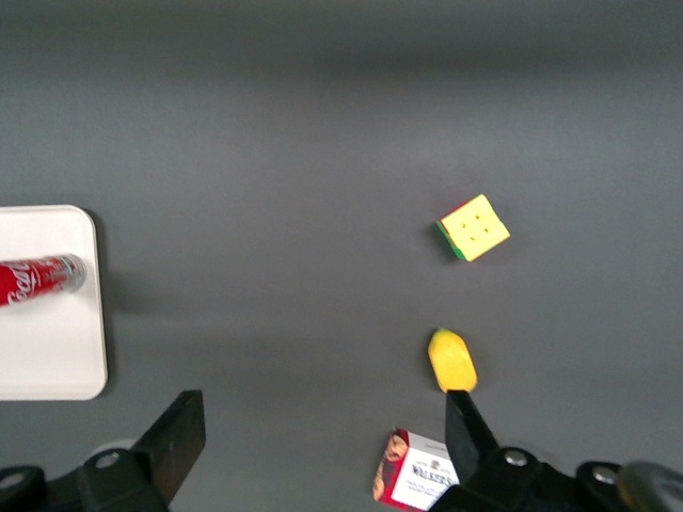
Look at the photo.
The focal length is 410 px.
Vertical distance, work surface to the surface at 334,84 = 0 centimeters
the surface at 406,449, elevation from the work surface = 4 centimeters
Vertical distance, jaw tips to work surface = 38 centimeters
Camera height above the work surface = 53 centimeters
